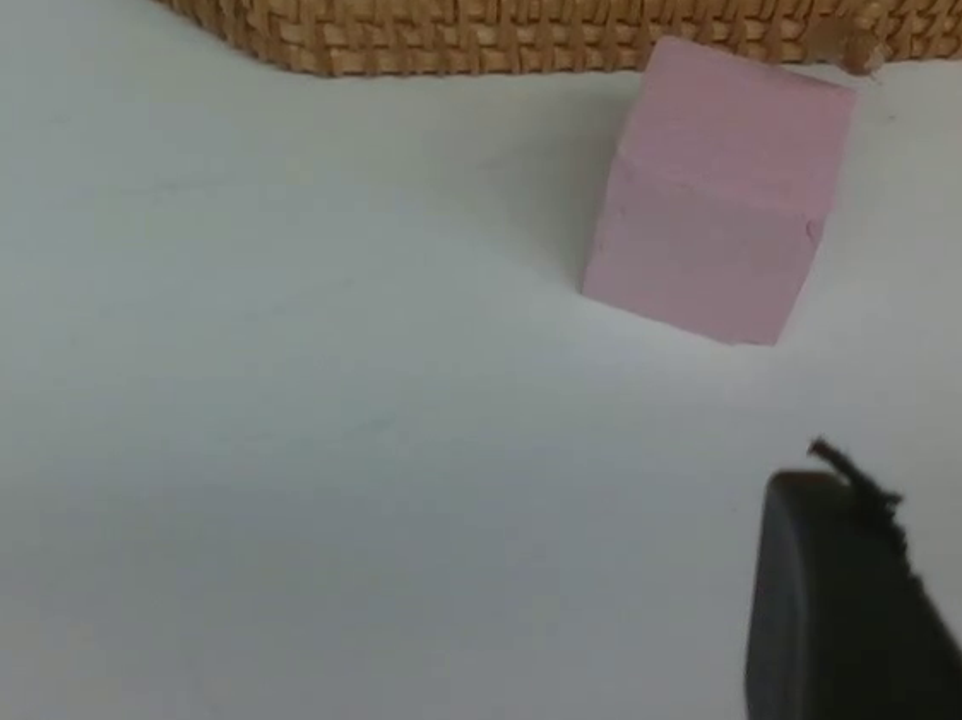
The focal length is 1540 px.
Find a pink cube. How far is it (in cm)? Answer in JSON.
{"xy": [718, 202], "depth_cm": 24.5}
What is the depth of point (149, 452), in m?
0.240
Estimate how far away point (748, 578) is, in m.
0.234
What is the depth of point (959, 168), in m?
0.303
